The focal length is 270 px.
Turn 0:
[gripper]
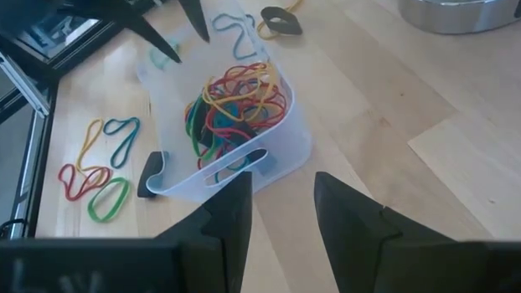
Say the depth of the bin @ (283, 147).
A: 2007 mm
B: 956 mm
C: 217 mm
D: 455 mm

C

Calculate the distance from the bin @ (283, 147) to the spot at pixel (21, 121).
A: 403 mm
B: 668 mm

B

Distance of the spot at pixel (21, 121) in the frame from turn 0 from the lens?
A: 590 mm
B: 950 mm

A

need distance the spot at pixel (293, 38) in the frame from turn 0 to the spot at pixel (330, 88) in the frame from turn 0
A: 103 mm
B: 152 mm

A

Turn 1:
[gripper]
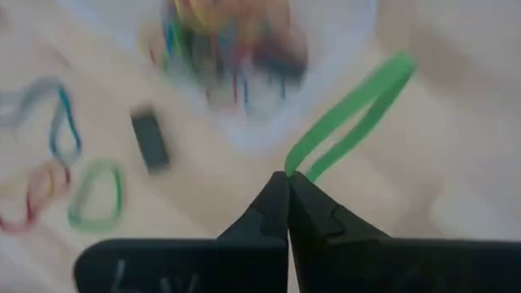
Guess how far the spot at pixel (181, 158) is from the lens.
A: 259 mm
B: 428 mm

A

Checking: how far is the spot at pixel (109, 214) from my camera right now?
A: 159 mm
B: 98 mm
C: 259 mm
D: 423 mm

C

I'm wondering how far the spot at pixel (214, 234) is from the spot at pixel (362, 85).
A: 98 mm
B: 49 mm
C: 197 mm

C

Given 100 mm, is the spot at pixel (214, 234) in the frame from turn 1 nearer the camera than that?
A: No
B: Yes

A

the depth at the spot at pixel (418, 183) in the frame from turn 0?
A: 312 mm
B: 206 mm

B

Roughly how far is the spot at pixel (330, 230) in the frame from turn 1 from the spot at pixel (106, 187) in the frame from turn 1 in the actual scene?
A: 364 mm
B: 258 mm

B

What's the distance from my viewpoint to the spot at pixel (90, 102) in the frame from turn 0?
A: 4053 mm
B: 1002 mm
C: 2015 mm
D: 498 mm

D

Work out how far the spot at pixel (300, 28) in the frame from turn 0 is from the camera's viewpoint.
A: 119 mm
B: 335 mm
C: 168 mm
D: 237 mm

B

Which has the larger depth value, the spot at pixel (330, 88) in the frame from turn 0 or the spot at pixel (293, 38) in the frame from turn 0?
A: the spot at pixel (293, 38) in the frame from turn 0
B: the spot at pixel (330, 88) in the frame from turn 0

A

